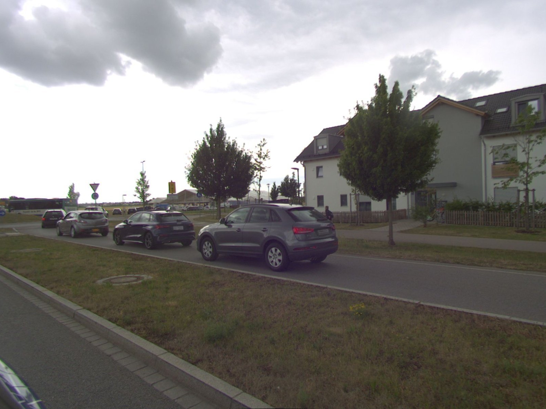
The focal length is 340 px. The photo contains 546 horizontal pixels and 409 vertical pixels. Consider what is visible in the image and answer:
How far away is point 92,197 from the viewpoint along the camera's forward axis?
2916 cm

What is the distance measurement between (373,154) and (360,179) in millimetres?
1233

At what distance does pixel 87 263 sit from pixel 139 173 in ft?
101

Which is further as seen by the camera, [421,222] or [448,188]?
[448,188]

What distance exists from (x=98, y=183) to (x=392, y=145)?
2510 cm

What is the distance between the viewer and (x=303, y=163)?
38.0 meters

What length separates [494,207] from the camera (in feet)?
67.2

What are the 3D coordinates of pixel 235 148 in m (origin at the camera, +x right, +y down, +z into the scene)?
(-2.48, -3.64, 22.83)

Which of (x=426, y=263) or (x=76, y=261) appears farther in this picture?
(x=76, y=261)

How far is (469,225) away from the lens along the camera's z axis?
21.1m

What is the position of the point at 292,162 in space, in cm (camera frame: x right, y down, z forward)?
(204, -431, 3553)

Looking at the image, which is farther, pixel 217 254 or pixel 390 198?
pixel 390 198

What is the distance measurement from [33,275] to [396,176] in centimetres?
1144

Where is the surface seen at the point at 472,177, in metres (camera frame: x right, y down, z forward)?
(14.61, -1.95, 24.80)

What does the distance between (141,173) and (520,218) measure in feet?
113

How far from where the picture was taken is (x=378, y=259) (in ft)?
30.0

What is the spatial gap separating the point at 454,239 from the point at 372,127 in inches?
282

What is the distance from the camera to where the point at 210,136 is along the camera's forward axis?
22.2 meters

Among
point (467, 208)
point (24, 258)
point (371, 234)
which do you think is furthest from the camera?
point (467, 208)

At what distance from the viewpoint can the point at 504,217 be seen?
66.3 feet

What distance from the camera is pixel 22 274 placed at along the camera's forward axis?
24.4ft

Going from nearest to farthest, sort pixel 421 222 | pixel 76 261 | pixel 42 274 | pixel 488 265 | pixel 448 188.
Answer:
pixel 42 274 → pixel 488 265 → pixel 76 261 → pixel 421 222 → pixel 448 188

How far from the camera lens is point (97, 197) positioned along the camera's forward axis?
28863mm
